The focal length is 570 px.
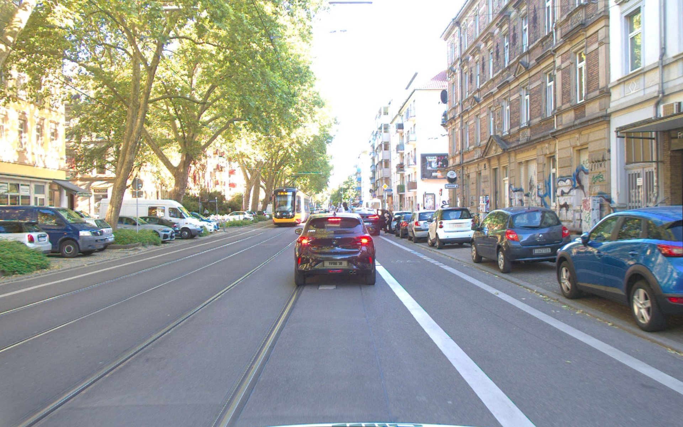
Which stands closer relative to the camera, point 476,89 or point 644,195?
point 644,195

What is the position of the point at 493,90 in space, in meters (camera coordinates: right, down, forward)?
(9.18, -7.16, 36.02)

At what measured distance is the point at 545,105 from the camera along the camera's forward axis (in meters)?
27.7

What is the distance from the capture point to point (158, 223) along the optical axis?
108 feet

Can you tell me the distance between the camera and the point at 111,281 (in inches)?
519

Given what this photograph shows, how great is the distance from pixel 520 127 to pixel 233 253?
1766cm

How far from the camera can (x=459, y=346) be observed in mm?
6613

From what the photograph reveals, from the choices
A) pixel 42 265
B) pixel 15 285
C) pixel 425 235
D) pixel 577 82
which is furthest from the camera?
pixel 425 235

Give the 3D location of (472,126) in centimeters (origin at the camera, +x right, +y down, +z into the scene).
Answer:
(901, -573, 4140)

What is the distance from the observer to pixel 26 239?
19639 millimetres

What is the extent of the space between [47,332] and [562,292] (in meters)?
8.49

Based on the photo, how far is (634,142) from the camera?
65.5ft

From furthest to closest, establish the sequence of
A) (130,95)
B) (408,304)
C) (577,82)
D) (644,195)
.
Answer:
(130,95) → (577,82) → (644,195) → (408,304)

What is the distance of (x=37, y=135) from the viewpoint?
43.0 metres

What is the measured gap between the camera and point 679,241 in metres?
7.21

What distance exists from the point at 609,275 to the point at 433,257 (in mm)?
10386

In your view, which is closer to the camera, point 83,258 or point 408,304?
point 408,304

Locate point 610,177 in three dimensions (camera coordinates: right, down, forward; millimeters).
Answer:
(9741, -1141, 21255)

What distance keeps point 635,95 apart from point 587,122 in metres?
3.12

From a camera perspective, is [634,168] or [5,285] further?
[634,168]

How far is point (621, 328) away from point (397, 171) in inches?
2698

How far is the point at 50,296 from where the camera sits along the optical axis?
11076 millimetres

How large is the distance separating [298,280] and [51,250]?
44.3 ft
